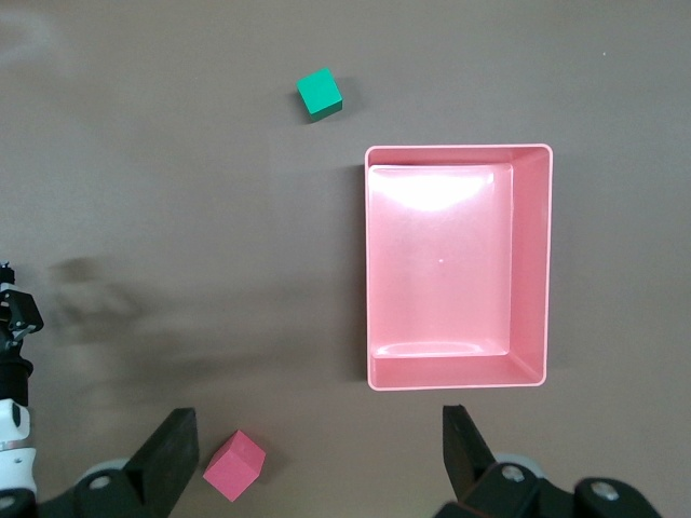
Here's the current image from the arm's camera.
From this photo, how wide is the green cube? Roughly is fine. Say it as you would aloud. five centimetres
What's the pink bin's width? Roughly is fine. Say it as you would aloud. twenty-six centimetres
Estimate depth: the pink bin. Roughly is fine. Say it as you would aloud. sixty-four centimetres
